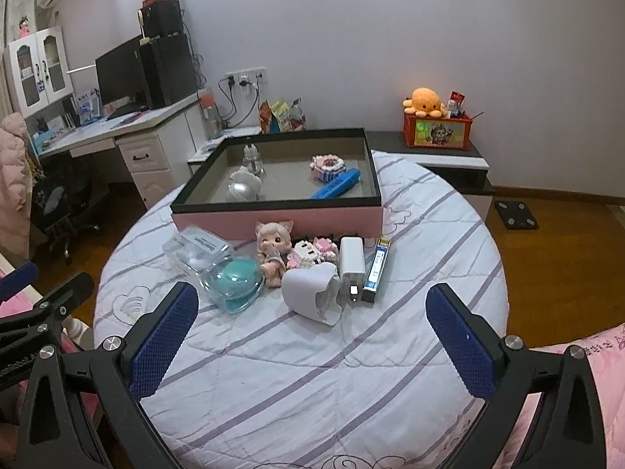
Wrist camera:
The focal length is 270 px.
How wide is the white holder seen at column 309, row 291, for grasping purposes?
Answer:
0.053 meters wide.
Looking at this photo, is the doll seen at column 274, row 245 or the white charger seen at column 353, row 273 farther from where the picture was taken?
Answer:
the doll
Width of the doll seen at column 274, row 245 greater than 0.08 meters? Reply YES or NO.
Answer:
NO.
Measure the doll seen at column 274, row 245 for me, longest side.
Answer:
Estimated 0.074 meters.
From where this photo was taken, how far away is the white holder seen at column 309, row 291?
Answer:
About 0.234 meters from the camera.
